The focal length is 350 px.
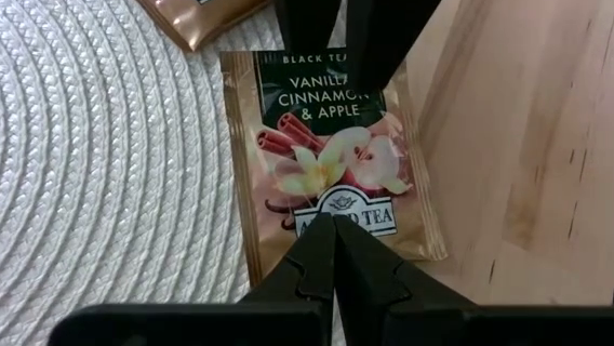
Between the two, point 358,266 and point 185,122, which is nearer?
point 358,266

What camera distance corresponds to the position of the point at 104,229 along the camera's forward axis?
0.301 ft

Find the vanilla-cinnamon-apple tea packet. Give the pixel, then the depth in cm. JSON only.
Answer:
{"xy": [329, 160], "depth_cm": 10.0}

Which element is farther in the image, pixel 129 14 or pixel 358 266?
pixel 129 14

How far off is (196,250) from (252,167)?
0.092ft

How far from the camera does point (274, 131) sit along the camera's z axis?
100 millimetres

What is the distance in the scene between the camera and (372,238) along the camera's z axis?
87 mm

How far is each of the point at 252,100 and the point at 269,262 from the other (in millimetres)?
46

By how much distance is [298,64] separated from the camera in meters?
0.104

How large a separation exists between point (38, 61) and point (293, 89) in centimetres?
7.1

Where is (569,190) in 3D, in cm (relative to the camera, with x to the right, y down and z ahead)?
(9.1, 0.6, 12.1)

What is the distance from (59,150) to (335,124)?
0.076 m

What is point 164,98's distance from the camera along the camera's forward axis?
10.2cm

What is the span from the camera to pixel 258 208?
0.097 m

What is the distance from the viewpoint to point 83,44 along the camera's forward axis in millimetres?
98

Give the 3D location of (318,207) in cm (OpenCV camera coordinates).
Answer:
(0.3, 1.0, 9.8)

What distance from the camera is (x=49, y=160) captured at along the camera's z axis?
9.2 cm
